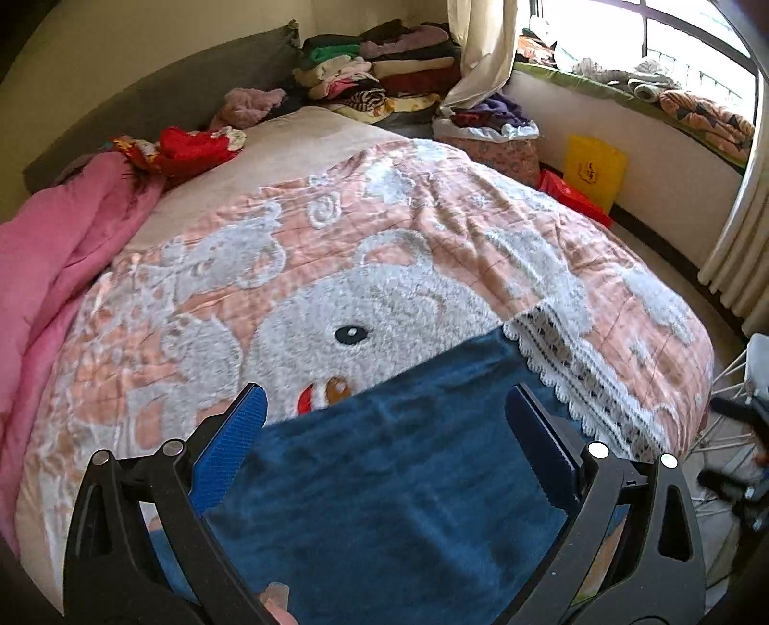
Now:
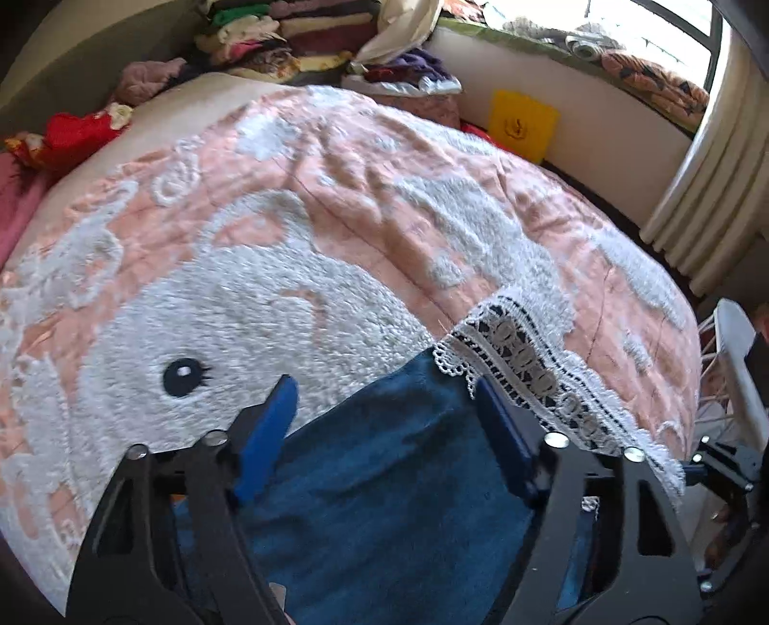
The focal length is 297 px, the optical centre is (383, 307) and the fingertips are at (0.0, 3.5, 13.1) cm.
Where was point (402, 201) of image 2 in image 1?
[490, 245]
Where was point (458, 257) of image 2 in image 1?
[522, 282]
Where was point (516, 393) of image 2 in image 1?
[547, 356]
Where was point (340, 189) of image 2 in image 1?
[450, 233]
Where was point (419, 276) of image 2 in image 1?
[498, 291]
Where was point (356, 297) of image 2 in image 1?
[462, 300]
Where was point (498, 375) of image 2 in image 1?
[537, 343]
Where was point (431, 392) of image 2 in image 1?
[500, 344]
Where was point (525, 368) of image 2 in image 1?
[553, 343]
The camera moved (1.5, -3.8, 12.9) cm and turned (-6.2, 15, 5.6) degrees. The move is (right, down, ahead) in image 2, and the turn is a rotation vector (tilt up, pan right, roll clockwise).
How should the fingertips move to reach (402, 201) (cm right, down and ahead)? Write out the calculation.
Match in image 1: (490, 245)
Lens distortion: small
With the camera's turn undone = (490, 245) rotated by (6.2, -15, -5.6) degrees = (402, 209)
Shift in y = 209 - 201 = 8 px, too small to triangulate
Estimated depth ≈ 22.0 cm
Right of the camera ≈ 1.4 cm
Down from the camera ≈ -8.2 cm
From the fingertips = (right, down, depth) - fingertips = (1.4, -8.2, 22.0) - (0.0, 3.5, 13.1) = (1.4, -11.7, 8.9) cm
If I closed now, would that point be between the fingertips? no
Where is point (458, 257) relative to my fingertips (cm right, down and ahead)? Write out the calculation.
Match in image 1: (522, 282)
Lens distortion: too large to triangulate
Estimated depth ≈ 19.1 cm
Right of the camera ≈ 5.0 cm
Down from the camera ≈ -3.3 cm
From the fingertips = (right, down, depth) - fingertips = (5.0, -3.3, 19.1) - (0.0, 3.5, 13.1) = (5.0, -6.8, 6.0) cm
If I closed now, would that point be between the fingertips? no
